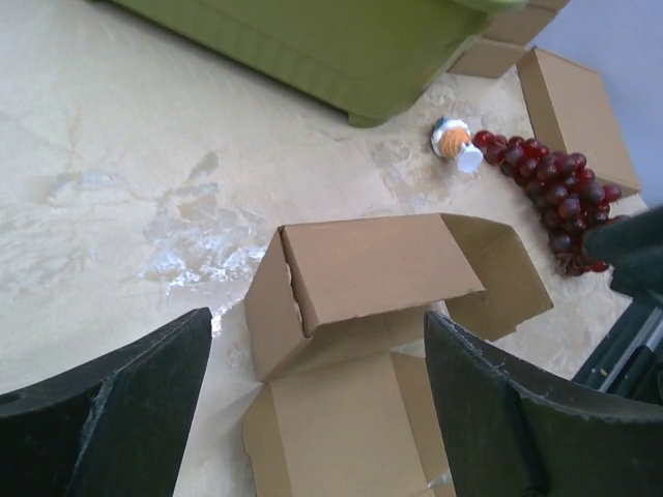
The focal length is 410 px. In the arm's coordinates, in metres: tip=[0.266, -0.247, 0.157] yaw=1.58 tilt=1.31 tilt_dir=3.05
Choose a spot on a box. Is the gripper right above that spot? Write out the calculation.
Box: pixel (342, 419)
Spot straight below the gripper: (244, 376)
Gap right in the image ≈ 0.072 m
Gap up in the image ≈ -0.026 m
Image right, in the arm's axes = (cos(yaw), sin(yaw)) = (cos(1.58), sin(1.58)) = (-0.009, 1.000)
Image up, in the arm's axes = (-sin(yaw), cos(yaw)) = (-1.000, -0.009)
Move = gap right × image right + gap up × image up = 0.072 × (-0.009, 1.000) + (-0.026) × (-1.000, -0.009) = (0.025, 0.072) m
Goal = tip + move = (0.266, -0.247) + (0.025, 0.072) = (0.291, -0.175) m
Length of the move = √(0.025² + 0.072²) = 0.076 m
Lined up (within 0.02 m)? 0.076 ≥ 0.02, so no
